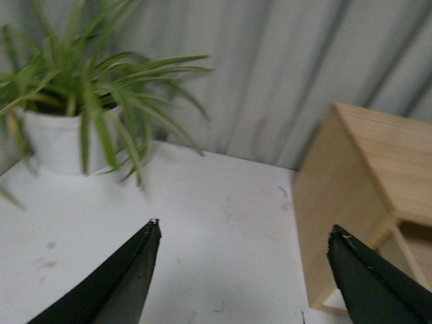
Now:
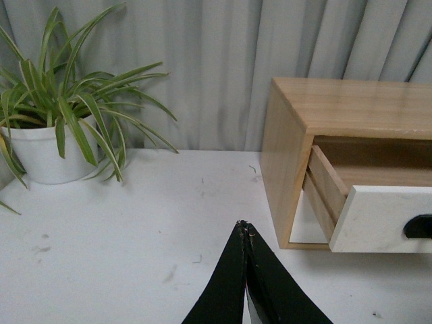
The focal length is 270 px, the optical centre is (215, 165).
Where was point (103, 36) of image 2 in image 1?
[146, 12]
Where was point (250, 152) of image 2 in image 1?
[281, 169]
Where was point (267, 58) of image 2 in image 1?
[332, 76]
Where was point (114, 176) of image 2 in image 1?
[133, 176]
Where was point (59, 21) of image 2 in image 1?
out of view
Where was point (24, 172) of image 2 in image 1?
[33, 153]
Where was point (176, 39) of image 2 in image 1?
[231, 32]
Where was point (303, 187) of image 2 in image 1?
hidden
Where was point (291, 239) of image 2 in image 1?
[326, 303]
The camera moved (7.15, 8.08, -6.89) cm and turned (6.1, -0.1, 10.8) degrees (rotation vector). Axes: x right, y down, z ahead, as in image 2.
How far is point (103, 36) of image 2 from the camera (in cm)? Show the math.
Same point in image 1: (146, 12)
Lens distortion: small
Without the rotation = (146, 12) rotated by (-6.1, 0.1, -10.8) degrees = (126, 62)
Disparity in y = 62 − 36 = 26 px
Pixels from centre = 62 − 165 = -103 px
Depth = (focal length × move down − pixels from centre × move ahead) / disparity = (270 × 8.08 − (-103) × (-6.89)) / 26 = (2181.6 − 709.67) / 26 = 1471.93 / 26 = 56.6 cm
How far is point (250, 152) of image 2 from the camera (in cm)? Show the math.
Same point in image 1: (281, 169)
Lens distortion: small
Without the rotation = (281, 169) rotated by (-6.1, 0.1, -10.8) degrees = (284, 185)
Disparity in x = 284 − 250 = 34 px
Pixels from centre = 284 − 215 = 69 px
Depth = (focal length × move right − pixels from centre × move ahead) / disparity = (270 × 7.15 − 69 × (-6.89)) / 34 = (1930.5 − (-475.41)) / 34 = 2405.91 / 34 = 70.8 cm
